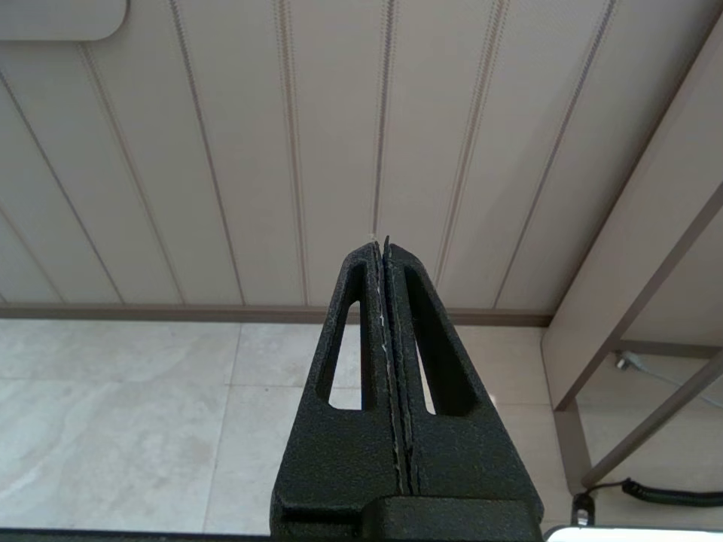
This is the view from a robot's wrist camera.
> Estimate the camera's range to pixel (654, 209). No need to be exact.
0.61 m
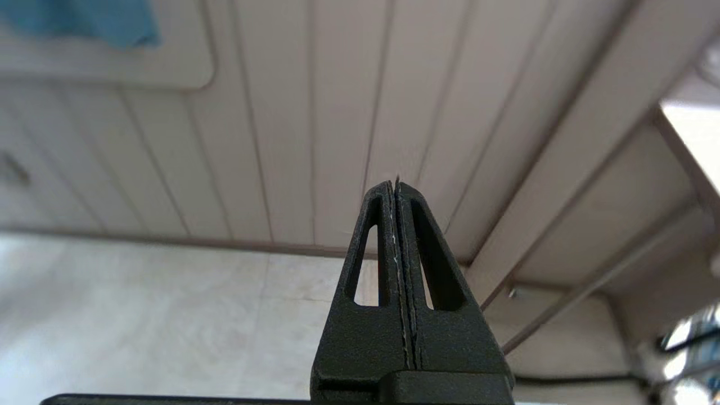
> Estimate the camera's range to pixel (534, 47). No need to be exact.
0.57 m
